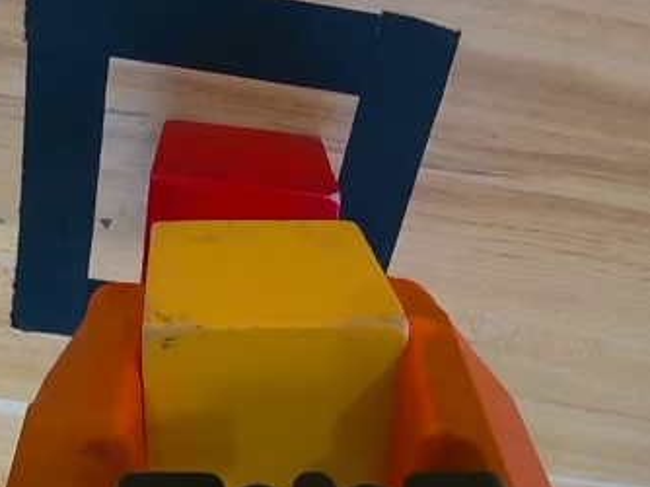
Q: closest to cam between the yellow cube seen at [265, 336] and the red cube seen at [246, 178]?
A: the yellow cube
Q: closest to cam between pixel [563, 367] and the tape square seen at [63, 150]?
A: the tape square seen at [63, 150]
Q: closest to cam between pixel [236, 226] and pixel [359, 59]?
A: pixel [236, 226]
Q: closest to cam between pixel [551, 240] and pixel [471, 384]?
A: pixel [471, 384]
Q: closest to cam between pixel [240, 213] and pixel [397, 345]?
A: pixel [397, 345]
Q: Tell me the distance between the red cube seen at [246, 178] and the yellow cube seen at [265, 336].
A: 5.4 cm
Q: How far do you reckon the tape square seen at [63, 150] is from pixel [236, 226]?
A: 7.5 cm
